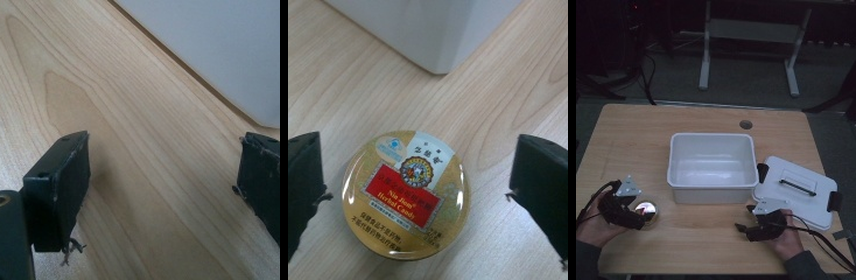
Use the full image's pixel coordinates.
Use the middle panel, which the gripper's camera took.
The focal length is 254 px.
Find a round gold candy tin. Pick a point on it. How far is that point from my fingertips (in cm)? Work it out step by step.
Where the fingertips would meet: at (415, 157), depth ≈ 11.4 cm
Round gold candy tin: at (406, 194), depth ≈ 13.6 cm
Forward = object depth − fingertip depth = 13.6 − 11.4 = 2.2 cm
Right of the fingertips ≈ -0.3 cm
Down from the fingertips ≈ 2.1 cm
Total distance = √(forward² + right² + down²) = √(2.2² + (-0.3)² + 2.1²) = 3.1 cm
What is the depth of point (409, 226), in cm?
13.0
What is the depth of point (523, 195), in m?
0.094
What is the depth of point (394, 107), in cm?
17.9
